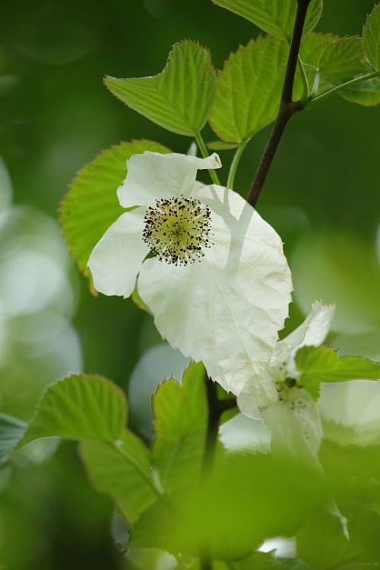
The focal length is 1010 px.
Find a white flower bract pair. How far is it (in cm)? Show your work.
Location: (197, 269)
Opposite edges: (129, 159), (275, 399)
Size in the image = sqrt((275 - 129)**2 + (399 - 159)**2) = 281 px
Actual size ~ 11.3 cm
Distance from the camera = focal length * actual size / size in the image = 1010 * 11.3 / 281 = 40.6 cm
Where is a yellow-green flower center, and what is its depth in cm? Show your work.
Location: (178, 230)
Opposite edges: (143, 234), (210, 225)
Size in the image = sqrt((210 - 143)**2 + (234 - 225)**2) = 68 px
Actual size ~ 3.0 cm
Distance from the camera = focal length * actual size / size in the image = 1010 * 3.0 / 68 = 44.6 cm
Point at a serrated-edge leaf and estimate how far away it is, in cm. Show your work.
Location: (97, 197)
Opposite edges: (70, 250), (131, 141)
Size in the image = sqrt((131 - 70)**2 + (250 - 141)**2) = 125 px
Actual size ~ 5.9 cm
Distance from the camera = focal length * actual size / size in the image = 1010 * 5.9 / 125 = 47.7 cm
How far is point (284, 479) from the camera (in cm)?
22.6
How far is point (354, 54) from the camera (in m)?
0.431
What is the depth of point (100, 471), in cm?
49.6
